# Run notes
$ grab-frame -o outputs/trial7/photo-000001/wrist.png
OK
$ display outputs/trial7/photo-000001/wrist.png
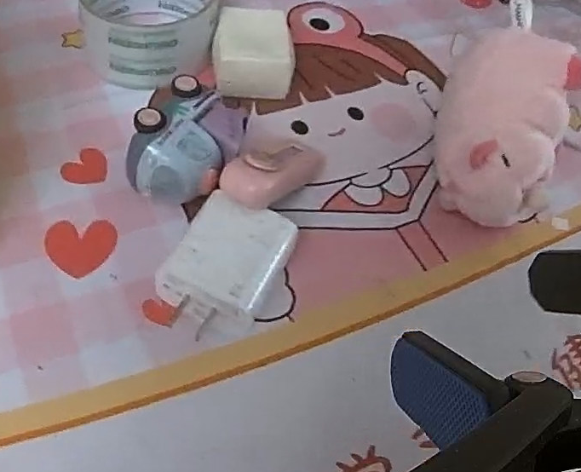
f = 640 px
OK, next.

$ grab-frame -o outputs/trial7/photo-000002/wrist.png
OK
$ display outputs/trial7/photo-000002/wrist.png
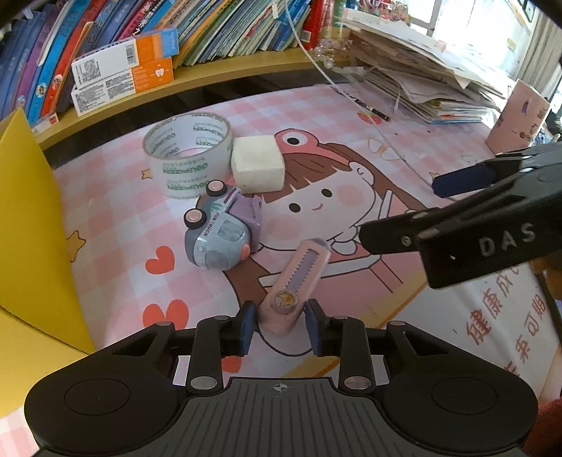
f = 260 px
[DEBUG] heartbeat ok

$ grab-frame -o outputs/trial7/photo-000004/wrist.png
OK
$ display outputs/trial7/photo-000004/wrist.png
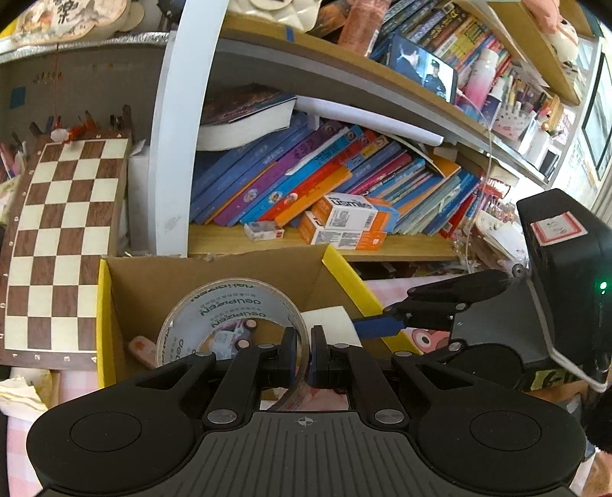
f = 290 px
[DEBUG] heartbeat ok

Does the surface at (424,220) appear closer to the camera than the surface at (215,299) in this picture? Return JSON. {"value": false}
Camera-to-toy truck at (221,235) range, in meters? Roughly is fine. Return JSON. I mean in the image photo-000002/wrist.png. {"value_m": 0.16}
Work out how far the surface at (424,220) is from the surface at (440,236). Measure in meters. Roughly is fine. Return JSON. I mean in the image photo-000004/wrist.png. {"value_m": 0.11}
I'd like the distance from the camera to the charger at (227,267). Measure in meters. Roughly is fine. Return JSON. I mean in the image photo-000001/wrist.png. {"value_m": 0.26}
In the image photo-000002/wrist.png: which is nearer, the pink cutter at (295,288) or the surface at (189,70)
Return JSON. {"value": "pink cutter at (295,288)"}
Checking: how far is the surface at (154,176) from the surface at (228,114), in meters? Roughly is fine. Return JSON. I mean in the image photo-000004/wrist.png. {"value_m": 0.11}
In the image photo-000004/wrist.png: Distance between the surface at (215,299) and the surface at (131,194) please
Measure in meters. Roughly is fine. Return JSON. {"value_m": 0.27}
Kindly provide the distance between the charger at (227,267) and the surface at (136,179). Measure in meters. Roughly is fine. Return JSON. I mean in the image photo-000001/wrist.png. {"value_m": 0.07}
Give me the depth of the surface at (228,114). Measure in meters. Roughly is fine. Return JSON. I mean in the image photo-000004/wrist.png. {"value_m": 0.30}
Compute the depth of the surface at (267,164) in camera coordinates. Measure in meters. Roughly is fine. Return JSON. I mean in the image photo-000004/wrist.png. {"value_m": 0.39}
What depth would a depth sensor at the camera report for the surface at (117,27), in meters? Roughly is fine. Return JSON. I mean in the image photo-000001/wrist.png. {"value_m": 0.32}
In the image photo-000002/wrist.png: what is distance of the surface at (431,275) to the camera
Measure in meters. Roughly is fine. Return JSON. {"value_m": 0.08}
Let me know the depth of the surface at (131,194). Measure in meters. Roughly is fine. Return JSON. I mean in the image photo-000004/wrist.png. {"value_m": 0.32}
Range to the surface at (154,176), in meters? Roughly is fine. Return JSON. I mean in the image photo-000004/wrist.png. {"value_m": 0.26}
